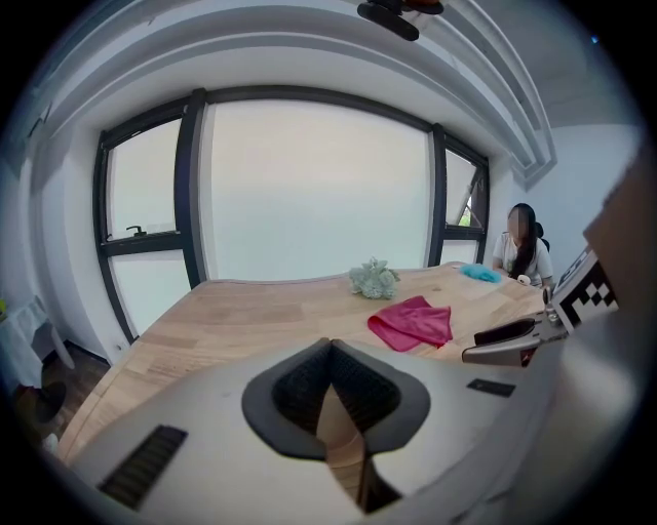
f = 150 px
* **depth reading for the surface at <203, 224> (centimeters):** 72.7
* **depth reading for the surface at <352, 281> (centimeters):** 46.3
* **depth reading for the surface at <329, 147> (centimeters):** 79.3
